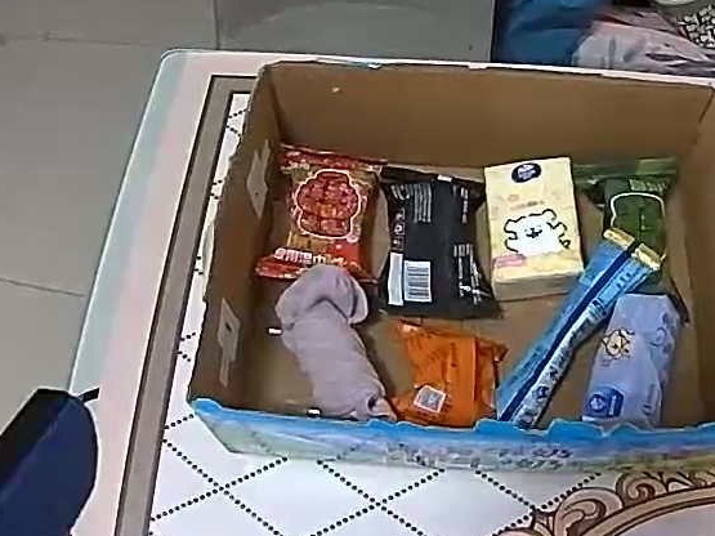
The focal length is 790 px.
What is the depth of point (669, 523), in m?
0.463
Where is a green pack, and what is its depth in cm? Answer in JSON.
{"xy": [634, 196], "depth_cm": 53.4}
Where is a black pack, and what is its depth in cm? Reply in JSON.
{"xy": [432, 241], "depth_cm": 55.3}
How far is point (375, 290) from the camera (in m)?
0.548
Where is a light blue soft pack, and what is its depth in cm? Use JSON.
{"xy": [631, 360], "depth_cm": 45.3}
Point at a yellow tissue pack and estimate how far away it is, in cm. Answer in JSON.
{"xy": [530, 224], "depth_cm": 53.1}
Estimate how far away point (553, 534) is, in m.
0.463
